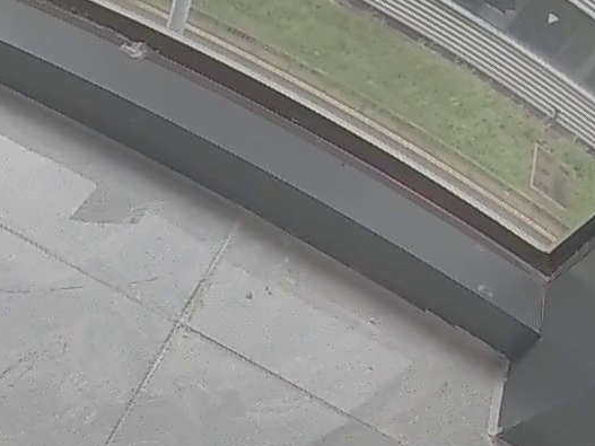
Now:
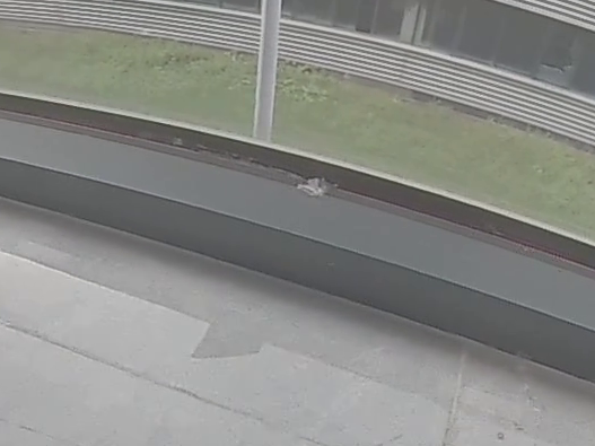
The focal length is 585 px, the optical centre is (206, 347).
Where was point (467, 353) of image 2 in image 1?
[243, 222]
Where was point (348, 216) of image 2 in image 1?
[162, 82]
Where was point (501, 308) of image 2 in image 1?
[277, 187]
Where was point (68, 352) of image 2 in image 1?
out of view
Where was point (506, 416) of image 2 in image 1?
[261, 281]
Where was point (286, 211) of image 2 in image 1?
[106, 68]
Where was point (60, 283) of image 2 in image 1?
out of view
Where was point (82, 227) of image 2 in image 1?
out of view
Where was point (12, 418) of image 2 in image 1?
out of view
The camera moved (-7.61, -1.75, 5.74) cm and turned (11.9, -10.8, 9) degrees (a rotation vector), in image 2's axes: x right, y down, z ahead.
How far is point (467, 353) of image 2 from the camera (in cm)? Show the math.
Same point in image 1: (243, 222)
Lens distortion: too large to triangulate
Depth by eye ≈ 38.0 cm
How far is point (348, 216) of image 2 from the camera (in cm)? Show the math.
Same point in image 1: (162, 82)
Lens distortion: too large to triangulate
Depth by eye ≈ 40.6 cm
